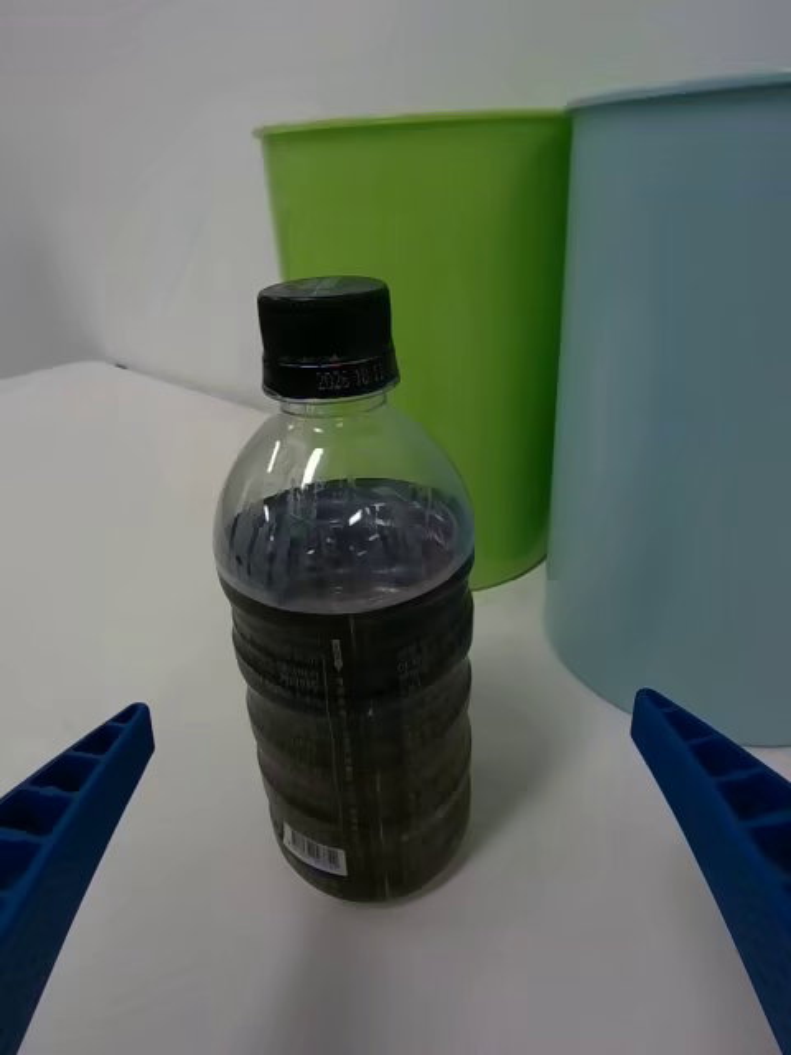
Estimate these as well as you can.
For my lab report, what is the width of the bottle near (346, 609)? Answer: 2.4 in
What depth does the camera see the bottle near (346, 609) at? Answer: 5.7 in
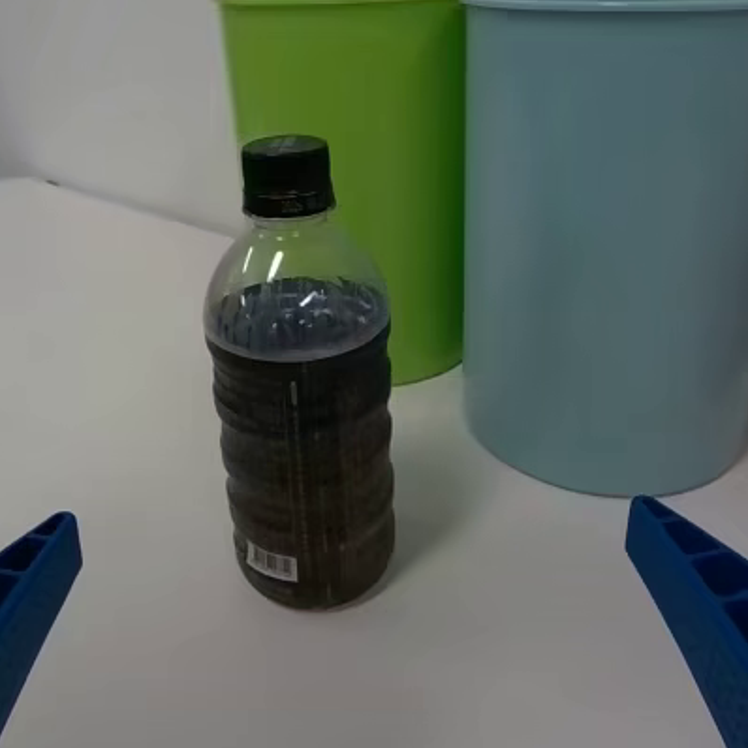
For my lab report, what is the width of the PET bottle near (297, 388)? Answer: 2.5 in
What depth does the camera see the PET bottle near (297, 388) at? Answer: 9.8 in
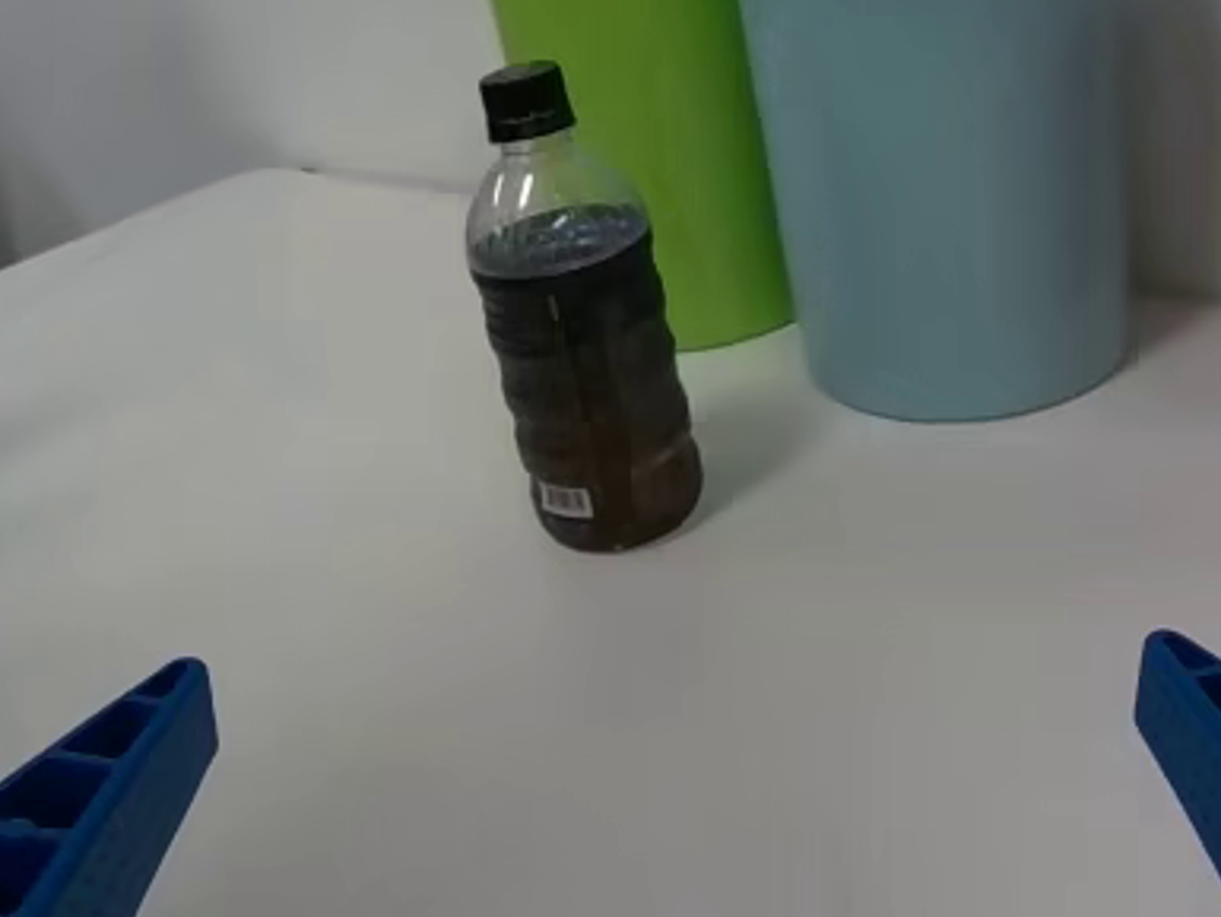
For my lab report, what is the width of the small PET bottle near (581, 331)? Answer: 2.5 in
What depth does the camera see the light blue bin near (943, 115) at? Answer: 18.2 in
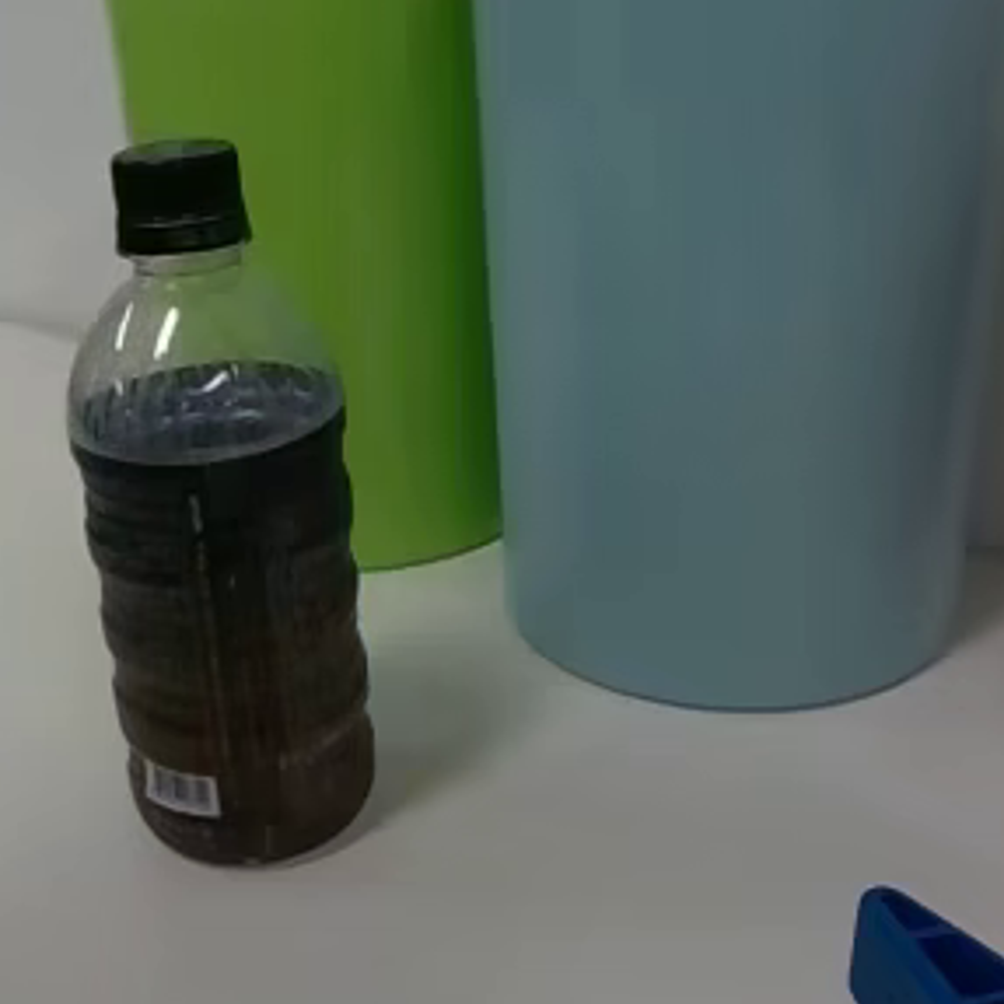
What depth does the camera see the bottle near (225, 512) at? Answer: 12.6 in
